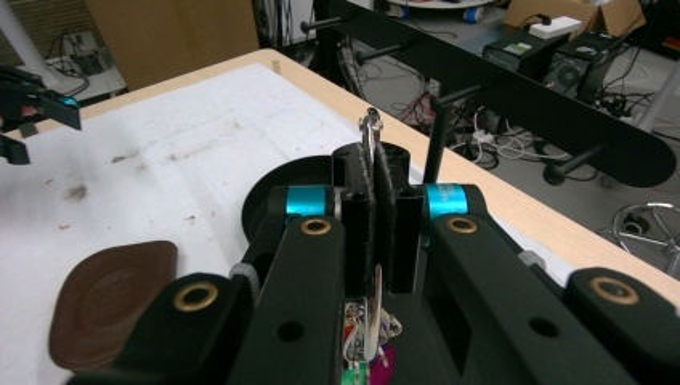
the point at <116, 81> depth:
182.2 centimetres
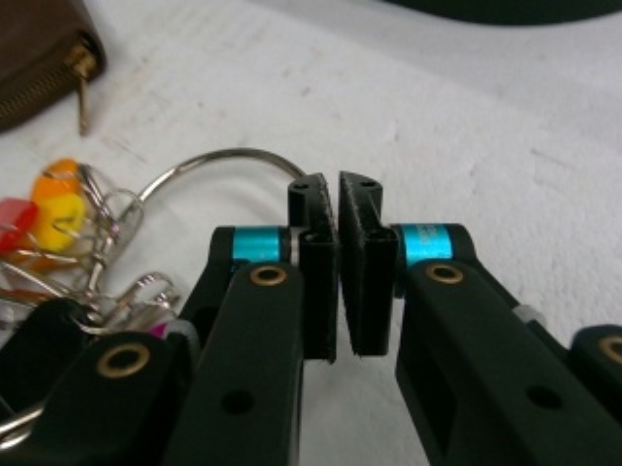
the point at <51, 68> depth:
17.7 centimetres
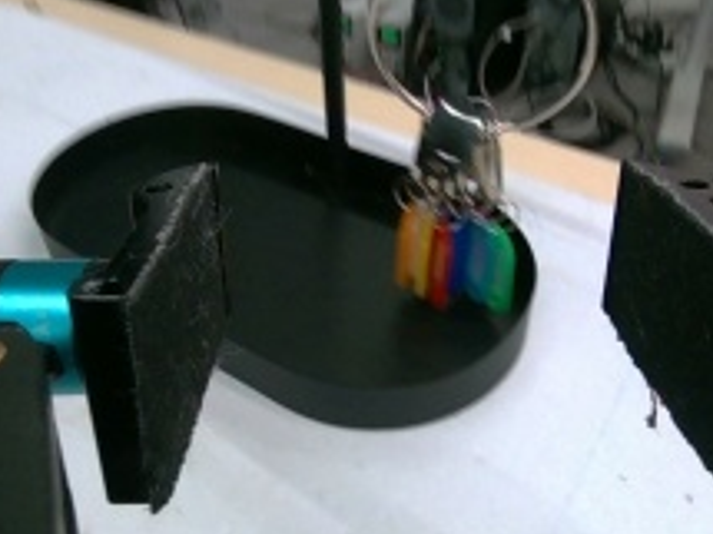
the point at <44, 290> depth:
8.3 centimetres
